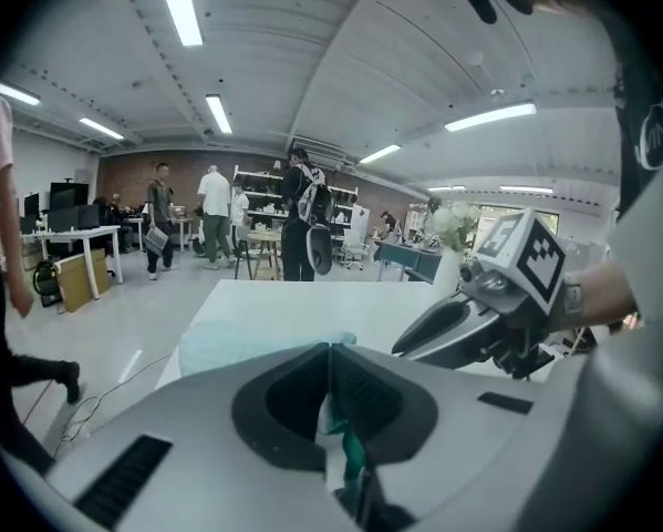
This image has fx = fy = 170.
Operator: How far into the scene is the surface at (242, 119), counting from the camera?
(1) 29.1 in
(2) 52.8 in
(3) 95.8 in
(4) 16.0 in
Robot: (3)
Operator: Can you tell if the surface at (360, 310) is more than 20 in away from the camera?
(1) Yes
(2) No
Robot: (2)
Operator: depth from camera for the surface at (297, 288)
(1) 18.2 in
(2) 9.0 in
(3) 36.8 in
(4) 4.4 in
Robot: (1)
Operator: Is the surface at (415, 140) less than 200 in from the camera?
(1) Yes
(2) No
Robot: (1)
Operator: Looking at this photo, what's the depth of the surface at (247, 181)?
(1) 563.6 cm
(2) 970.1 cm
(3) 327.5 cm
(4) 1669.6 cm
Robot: (3)
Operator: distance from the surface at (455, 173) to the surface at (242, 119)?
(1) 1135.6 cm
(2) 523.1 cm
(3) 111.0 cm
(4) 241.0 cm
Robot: (2)
